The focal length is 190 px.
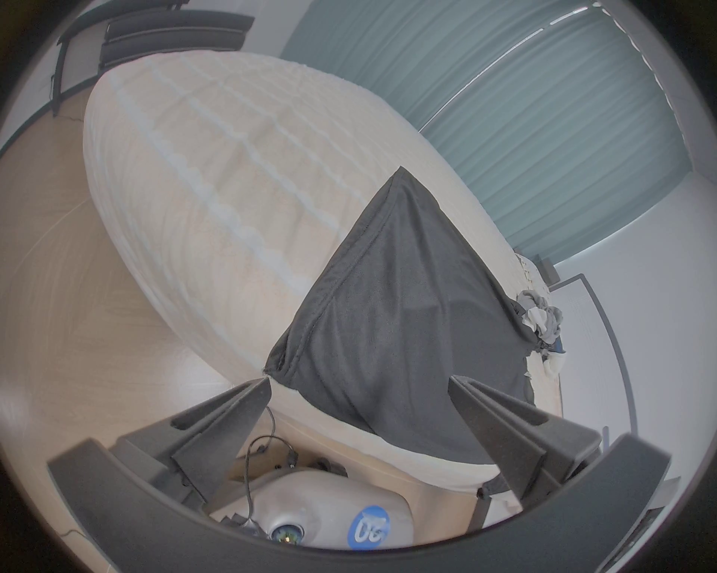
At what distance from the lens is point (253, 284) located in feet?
0.424

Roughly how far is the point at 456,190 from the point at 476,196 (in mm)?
941

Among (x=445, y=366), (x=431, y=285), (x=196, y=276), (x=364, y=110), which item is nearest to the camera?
(x=196, y=276)

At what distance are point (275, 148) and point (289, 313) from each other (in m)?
0.195

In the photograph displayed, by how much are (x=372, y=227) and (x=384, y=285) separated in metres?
0.075

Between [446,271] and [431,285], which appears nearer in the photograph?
[431,285]

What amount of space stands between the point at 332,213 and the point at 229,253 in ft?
0.371

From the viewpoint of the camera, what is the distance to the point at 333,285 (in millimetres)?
163

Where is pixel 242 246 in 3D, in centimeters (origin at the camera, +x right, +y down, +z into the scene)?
(-8.7, -3.0, 13.1)

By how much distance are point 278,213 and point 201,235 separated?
0.221ft

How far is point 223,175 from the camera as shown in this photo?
5.38 inches

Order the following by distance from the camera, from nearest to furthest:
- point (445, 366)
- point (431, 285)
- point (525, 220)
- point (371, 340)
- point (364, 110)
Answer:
point (371, 340), point (445, 366), point (431, 285), point (364, 110), point (525, 220)

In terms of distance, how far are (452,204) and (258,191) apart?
0.563 metres

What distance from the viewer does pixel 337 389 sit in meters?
0.134

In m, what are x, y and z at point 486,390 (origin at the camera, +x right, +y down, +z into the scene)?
(0.054, 0.043, 0.066)

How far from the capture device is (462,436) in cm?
18.2

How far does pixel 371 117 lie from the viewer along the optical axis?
0.497 meters

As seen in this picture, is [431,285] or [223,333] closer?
[223,333]

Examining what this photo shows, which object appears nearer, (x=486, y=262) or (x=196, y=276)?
(x=196, y=276)

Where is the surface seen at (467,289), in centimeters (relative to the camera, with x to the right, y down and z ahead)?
(19.9, 0.4, 32.3)

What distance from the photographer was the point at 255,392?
7.9 centimetres

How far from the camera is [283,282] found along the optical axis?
0.141 meters

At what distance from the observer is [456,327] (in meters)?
0.251
